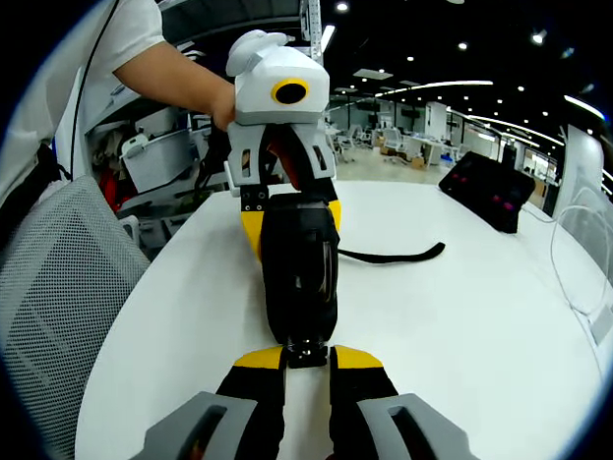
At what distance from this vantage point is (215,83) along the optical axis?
0.18 meters

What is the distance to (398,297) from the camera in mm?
164

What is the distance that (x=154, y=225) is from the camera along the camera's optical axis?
1184mm

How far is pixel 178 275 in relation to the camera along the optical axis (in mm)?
197

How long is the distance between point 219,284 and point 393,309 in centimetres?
16.1

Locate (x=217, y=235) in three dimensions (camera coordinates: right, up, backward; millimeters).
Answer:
(-123, -6, -271)

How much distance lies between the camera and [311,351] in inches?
4.41

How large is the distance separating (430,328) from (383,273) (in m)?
0.07

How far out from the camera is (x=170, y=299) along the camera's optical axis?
165 mm

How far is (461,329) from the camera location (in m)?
0.12

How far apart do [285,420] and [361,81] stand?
6.40 m

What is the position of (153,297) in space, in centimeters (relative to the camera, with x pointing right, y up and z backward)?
(-15.9, -6.7, -16.5)

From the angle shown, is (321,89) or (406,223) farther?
(406,223)

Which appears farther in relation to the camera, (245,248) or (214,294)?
(245,248)

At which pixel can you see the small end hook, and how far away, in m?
(306,353), 0.111 m

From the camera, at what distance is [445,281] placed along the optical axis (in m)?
0.17

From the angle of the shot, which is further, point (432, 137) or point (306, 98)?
point (432, 137)

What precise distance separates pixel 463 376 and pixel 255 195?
217 millimetres
